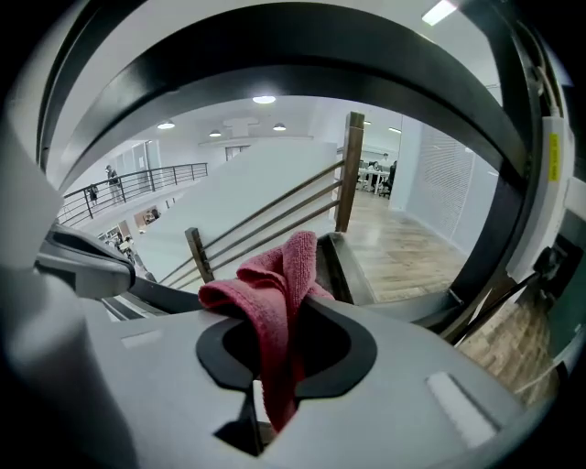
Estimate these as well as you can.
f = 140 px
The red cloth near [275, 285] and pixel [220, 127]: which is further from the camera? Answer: Pixel [220, 127] is further away.
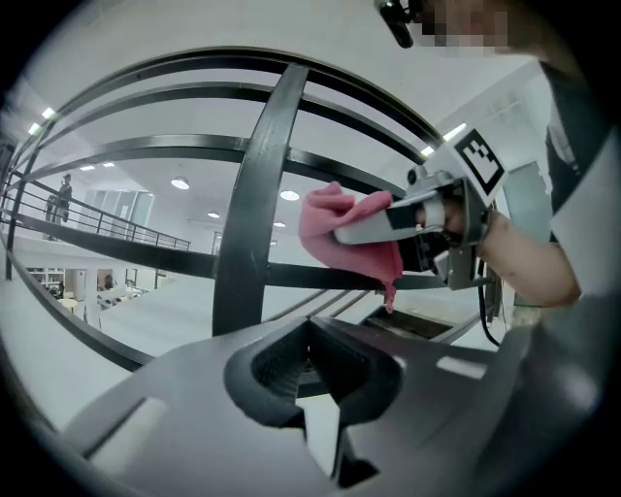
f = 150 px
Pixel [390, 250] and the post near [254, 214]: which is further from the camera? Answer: The post near [254, 214] is further away.
